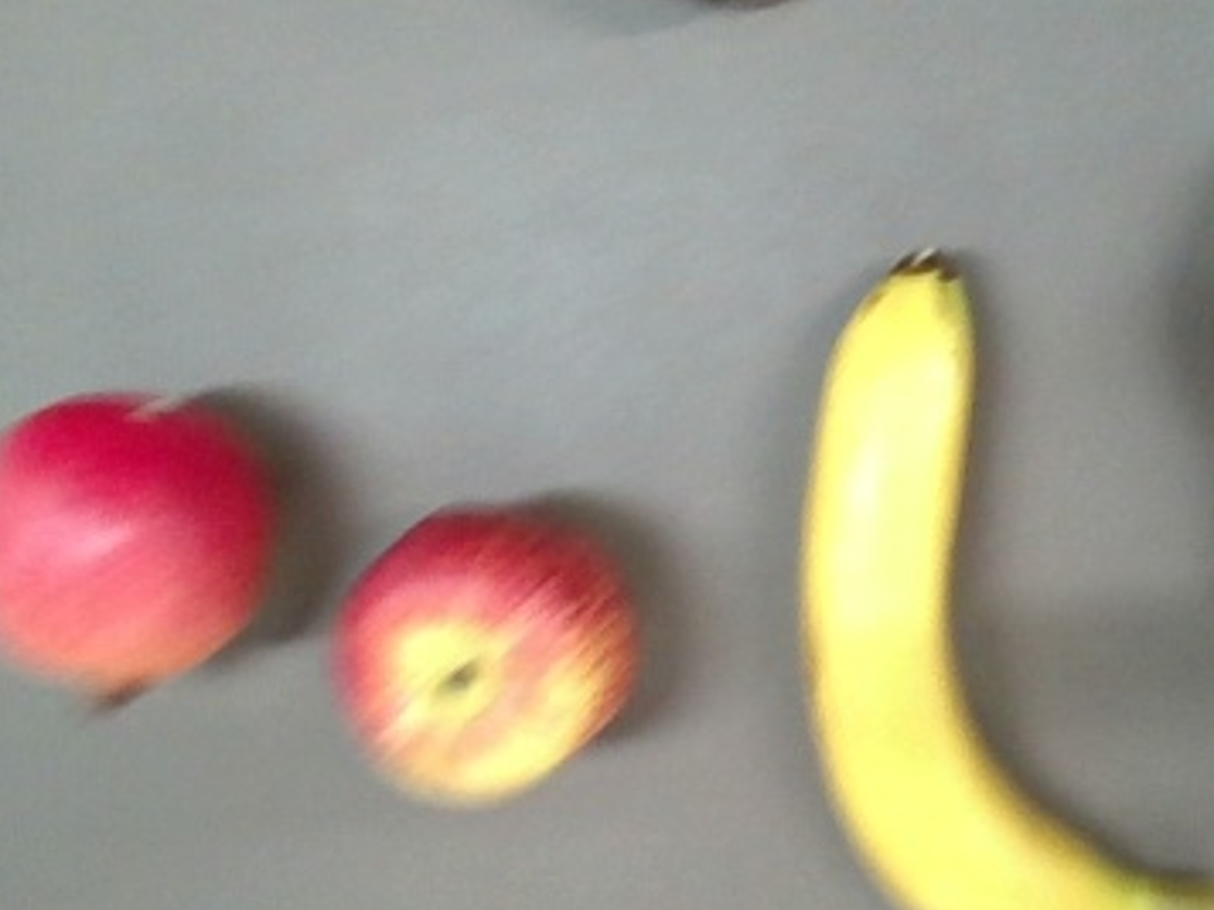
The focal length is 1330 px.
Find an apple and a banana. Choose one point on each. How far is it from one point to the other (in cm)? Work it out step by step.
Apple: pixel (482, 652), depth ≈ 31.6 cm
Banana: pixel (884, 645), depth ≈ 32.4 cm
Difference in the image plane ≈ 9.7 cm
Depth difference = 32.4 − 31.6 = 0.8 cm
Total distance = √(difference in the image plane² + depth difference²) = √(9.7² + 0.8²) = 9.7 cm
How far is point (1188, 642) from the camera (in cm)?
34.4
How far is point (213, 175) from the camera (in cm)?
38.2
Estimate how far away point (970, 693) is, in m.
0.358
